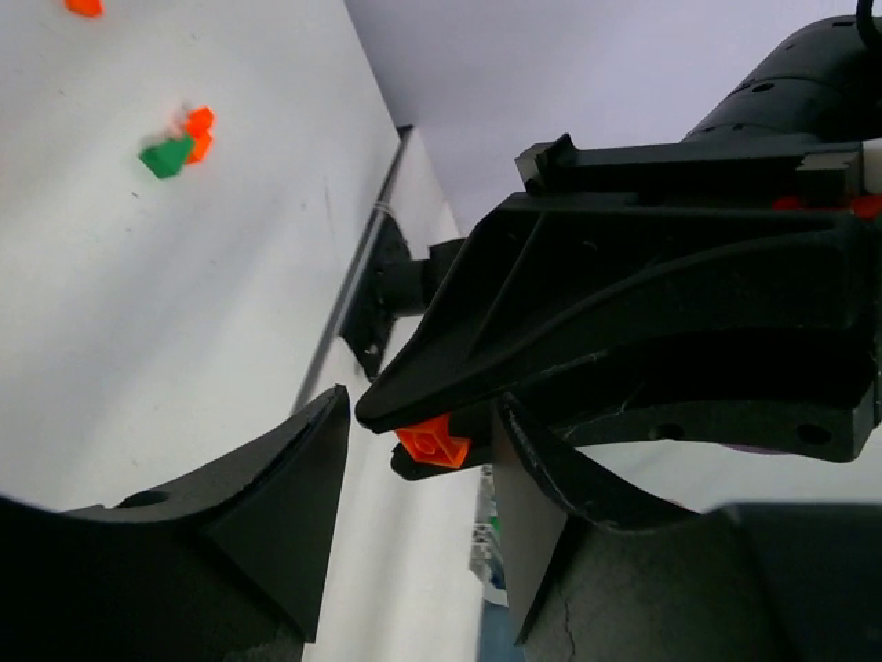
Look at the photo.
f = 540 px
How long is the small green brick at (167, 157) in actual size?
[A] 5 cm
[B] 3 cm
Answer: [B] 3 cm
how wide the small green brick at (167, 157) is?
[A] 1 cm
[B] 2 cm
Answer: [B] 2 cm
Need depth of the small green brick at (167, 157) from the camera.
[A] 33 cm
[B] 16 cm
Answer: [A] 33 cm
